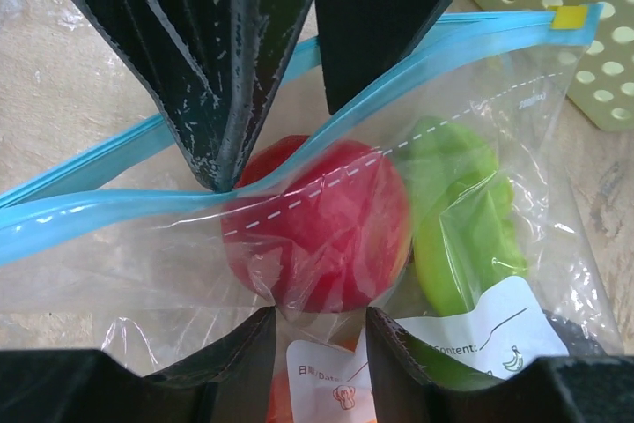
<question>To tow the blue zip strip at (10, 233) toward the nearer side edge of the picture, do you pull it left?</question>
<answer>yes</answer>
<question>If the gripper's shell got scuffed by the blue zip strip, which side, left or right in the camera's view, would the scuff least likely be on?</question>
<answer>right</answer>
